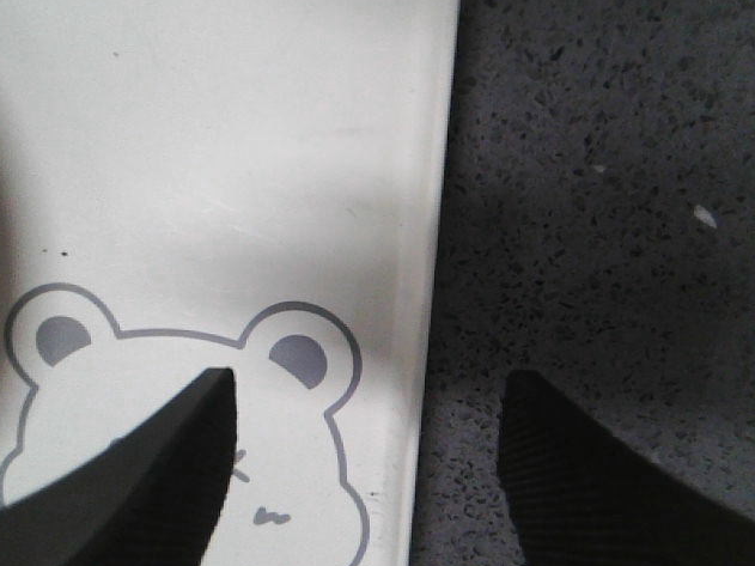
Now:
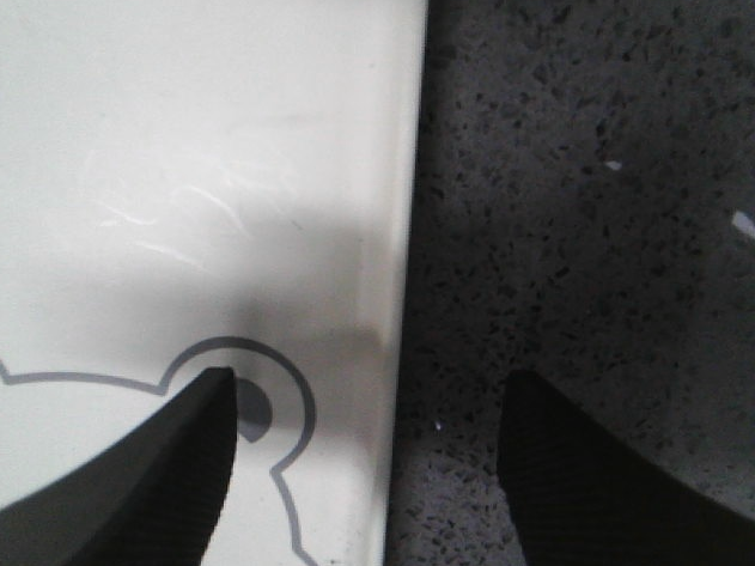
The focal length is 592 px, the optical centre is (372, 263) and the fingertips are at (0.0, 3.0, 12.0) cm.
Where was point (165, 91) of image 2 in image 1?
[256, 109]
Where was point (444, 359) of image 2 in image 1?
[465, 324]
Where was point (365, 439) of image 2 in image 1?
[401, 388]
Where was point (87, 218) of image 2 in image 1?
[191, 206]
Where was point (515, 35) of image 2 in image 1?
[520, 68]
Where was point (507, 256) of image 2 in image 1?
[516, 240]
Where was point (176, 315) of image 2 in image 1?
[255, 283]
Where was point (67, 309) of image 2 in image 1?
[170, 278]
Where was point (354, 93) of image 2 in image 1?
[398, 111]
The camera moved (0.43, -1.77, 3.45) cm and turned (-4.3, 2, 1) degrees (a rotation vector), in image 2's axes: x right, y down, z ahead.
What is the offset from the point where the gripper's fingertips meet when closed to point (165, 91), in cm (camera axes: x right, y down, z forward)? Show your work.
Same point in image 1: (256, 109)
Lens distortion: small
With the camera's turn undone = (256, 109) rotated by (4.3, -2, -1) degrees = (228, 61)
Parallax in x = 228 − 165 = 63 px
Pixels from centre = 228 − 372 = -144 px
Depth = (focal length × move right − pixels from centre × move ahead) ÷ parallax = (592 × 0.43 − (-144) × 3.45) ÷ 63 = (254.56 − (-496.8)) ÷ 63 = 751.36 ÷ 63 = 11.9 cm
Right of the camera = (x − centre x) × depth ÷ focal length = (165 − 372) × 11.9 ÷ 592 = -4.2 cm
Down from the camera = (y − centre y) × depth ÷ focal length = (91 − 263) × 11.9 ÷ 592 = -3.5 cm
Offset = (right, down, depth) − fingertips = (-4.2, -3.5, 11.9) − (0.0, 3.0, 12.0) = (-4.2, -6.5, -0.1) cm
Between the fingers? no
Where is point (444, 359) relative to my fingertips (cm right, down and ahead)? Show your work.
Same point in image 1: (465, 324)
Lens distortion: small
With the camera's turn undone = (465, 324) rotated by (4.3, -2, -1) degrees = (444, 278)
Parallax in y = 278 − 359 = -81 px
Pixels from centre = 278 − 263 = 15 px
Depth = (focal length × move down − pixels from centre × move ahead) ÷ parallax = (592 × (-1.77) − 15 × 3.45) ÷ (-81) = (-1047.84 − 51.75) ÷ (-81) = -1099.59 ÷ (-81) = 13.6 cm
Right of the camera = (x − centre x) × depth ÷ focal length = (444 − 372) × 13.6 ÷ 592 = 1.7 cm
Down from the camera = (y − centre y) × depth ÷ focal length = (359 − 263) × 13.6 ÷ 592 = 2.2 cm
Offset = (right, down, depth) − fingertips = (1.7, 2.2, 13.6) − (0.0, 3.0, 12.0) = (1.7, -0.8, 1.6) cm
Between the fingers? no
